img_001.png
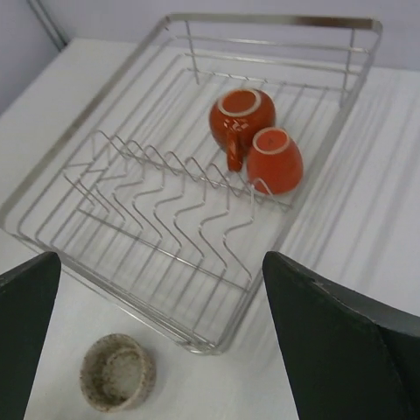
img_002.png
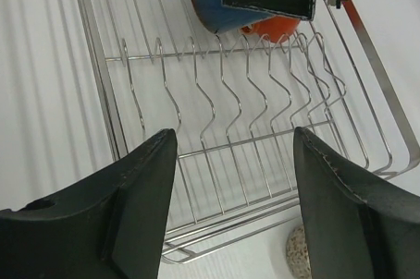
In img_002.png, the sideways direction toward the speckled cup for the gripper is right.
